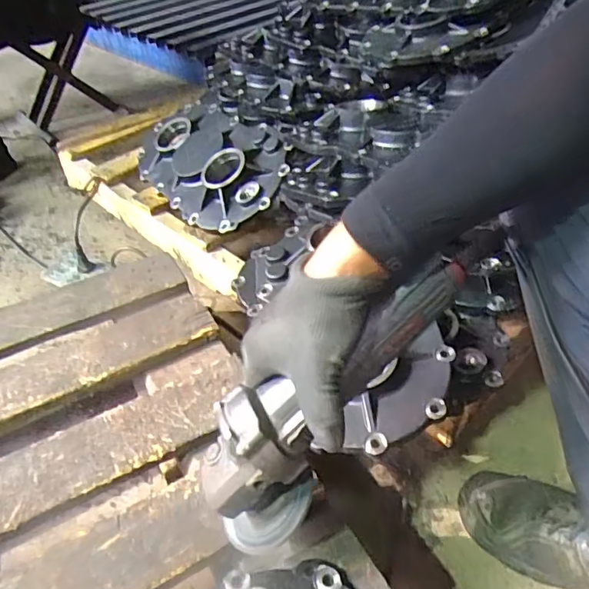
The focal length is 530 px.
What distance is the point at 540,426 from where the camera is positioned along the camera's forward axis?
2.401 ft

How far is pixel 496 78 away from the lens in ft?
1.104

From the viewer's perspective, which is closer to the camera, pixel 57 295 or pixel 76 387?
pixel 76 387

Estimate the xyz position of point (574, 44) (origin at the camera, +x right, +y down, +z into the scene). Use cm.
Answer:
(16.5, -14.7, 31.3)

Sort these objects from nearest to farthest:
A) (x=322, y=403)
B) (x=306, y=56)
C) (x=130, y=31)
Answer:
(x=322, y=403) → (x=306, y=56) → (x=130, y=31)

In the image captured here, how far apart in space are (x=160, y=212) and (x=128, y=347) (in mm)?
396

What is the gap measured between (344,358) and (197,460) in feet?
0.953

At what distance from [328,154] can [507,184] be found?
0.495 meters

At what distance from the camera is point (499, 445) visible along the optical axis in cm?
71.1

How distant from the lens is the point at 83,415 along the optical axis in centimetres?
78.6

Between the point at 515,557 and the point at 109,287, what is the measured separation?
24.34 inches

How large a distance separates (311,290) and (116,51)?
1.969 meters

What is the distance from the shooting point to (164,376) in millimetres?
671

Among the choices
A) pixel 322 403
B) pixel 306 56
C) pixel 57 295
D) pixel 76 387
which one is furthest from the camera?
pixel 306 56

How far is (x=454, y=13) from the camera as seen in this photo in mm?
802

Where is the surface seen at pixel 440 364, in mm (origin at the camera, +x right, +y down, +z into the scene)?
(166, 79, 604)

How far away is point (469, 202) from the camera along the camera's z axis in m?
0.334

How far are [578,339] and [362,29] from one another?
75.9cm

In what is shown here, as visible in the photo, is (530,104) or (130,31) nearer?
(530,104)

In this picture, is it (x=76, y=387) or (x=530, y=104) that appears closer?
(x=530, y=104)

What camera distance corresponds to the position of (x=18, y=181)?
1343 millimetres

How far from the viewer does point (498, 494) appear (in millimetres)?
605

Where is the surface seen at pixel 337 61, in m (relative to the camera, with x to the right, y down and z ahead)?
(0.078, -0.416, 0.951)
